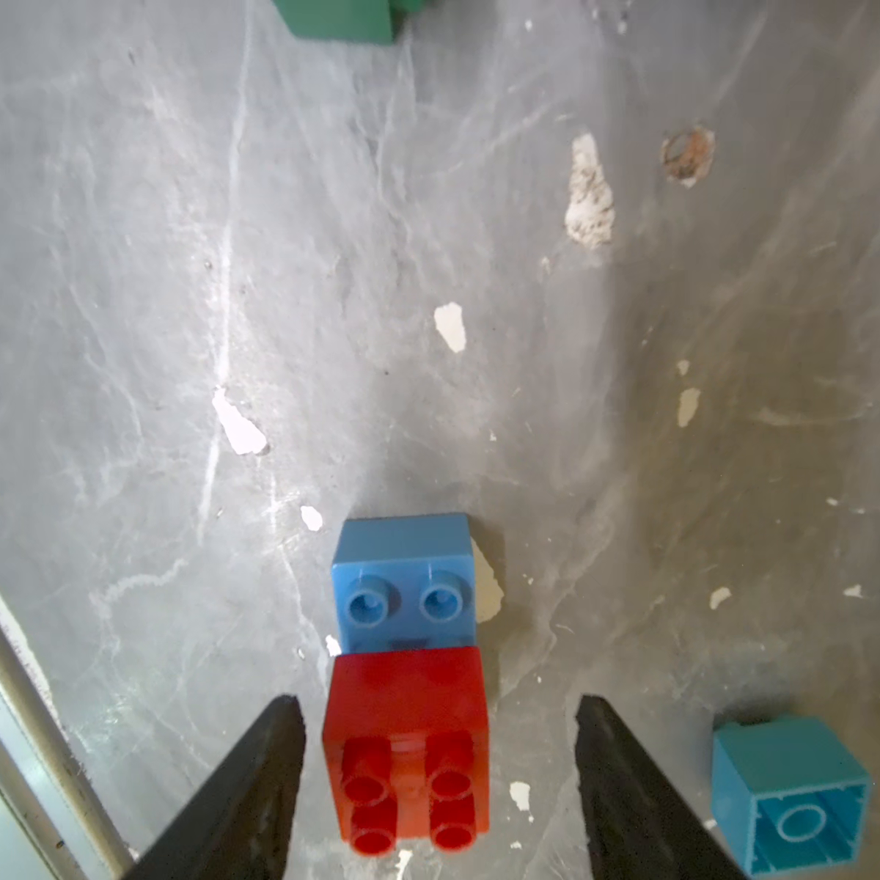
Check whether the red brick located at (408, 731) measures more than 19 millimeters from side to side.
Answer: Yes
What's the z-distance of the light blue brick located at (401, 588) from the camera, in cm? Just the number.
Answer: 11.1
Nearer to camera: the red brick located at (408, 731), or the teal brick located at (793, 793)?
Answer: red brick
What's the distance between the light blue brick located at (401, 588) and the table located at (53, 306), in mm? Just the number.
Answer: 95
